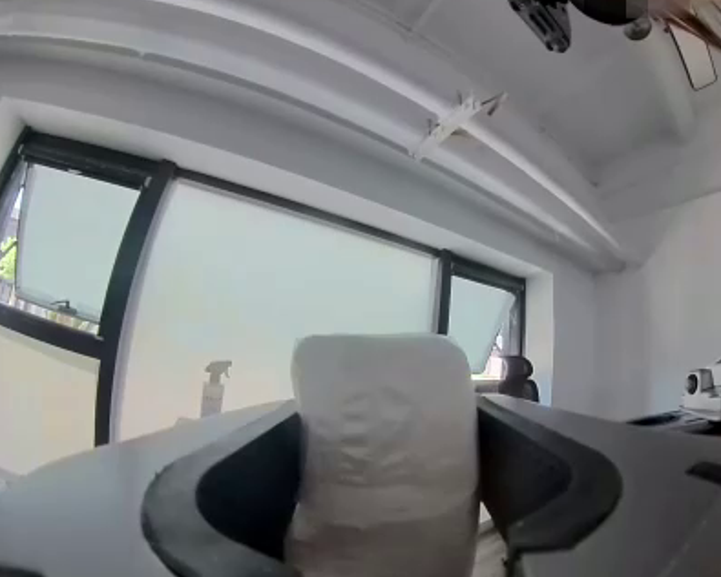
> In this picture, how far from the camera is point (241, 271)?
129.3 centimetres
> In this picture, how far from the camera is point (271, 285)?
134.3 centimetres
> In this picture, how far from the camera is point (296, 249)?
141.9 centimetres
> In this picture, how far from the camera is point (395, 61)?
73.2 centimetres
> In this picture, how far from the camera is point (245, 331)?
126.9 centimetres
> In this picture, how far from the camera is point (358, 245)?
156.9 centimetres
